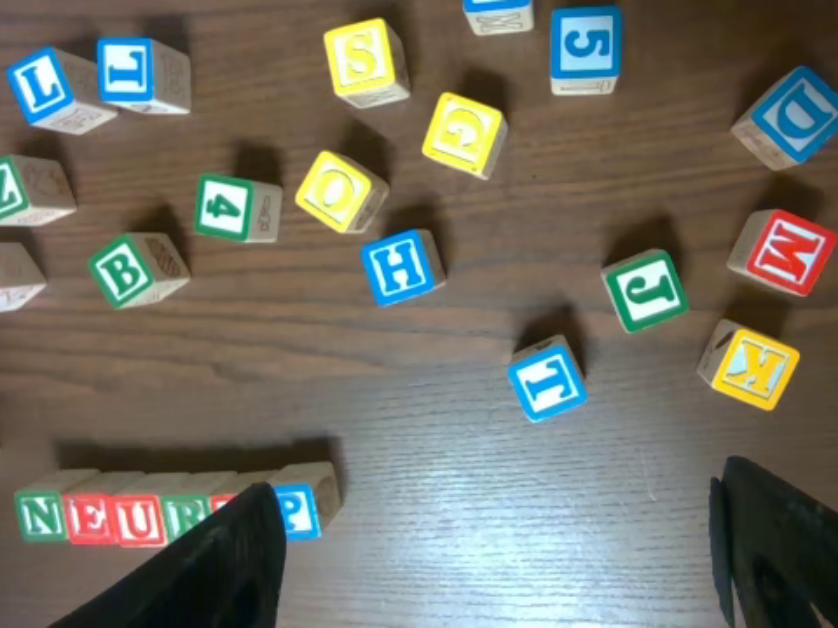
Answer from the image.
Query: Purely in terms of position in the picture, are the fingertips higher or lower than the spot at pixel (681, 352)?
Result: Lower
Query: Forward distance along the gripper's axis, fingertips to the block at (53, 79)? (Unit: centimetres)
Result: 23 cm
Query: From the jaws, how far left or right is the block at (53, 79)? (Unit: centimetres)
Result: Left: 22 cm
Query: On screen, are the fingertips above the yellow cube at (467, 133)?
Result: No
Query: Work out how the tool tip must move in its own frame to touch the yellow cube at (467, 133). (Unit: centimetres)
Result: Left: 1 cm, up: 4 cm and forward: 20 cm
